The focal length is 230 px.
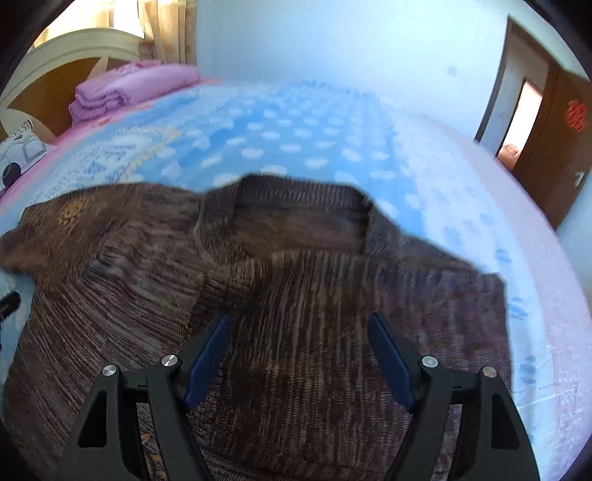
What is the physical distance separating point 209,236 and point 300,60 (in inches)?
66.69

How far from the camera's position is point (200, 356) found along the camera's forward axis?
7.2 centimetres

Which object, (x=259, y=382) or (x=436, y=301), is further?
(x=436, y=301)

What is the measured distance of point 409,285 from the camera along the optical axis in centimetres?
13.1

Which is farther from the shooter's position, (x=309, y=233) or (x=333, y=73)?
(x=333, y=73)

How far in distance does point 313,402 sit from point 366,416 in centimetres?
2.7

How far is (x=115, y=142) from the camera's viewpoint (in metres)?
0.273

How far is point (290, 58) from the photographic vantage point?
118.5cm

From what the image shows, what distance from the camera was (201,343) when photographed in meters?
0.080

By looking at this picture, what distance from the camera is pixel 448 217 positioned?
21.2cm

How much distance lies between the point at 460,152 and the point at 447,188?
1.118 ft

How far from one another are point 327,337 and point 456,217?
0.727ft

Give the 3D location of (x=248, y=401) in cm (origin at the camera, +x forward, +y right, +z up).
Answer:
(8.7, -2.1, -7.0)

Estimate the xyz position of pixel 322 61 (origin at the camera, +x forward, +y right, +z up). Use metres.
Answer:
(1.151, 0.200, 1.309)

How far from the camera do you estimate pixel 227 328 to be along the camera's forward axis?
10.0 cm

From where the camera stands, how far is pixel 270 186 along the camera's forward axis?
0.178 metres

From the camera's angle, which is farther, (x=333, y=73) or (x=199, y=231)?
(x=333, y=73)

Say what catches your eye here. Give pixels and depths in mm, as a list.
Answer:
- brown knit sweater (296,289): 129 mm
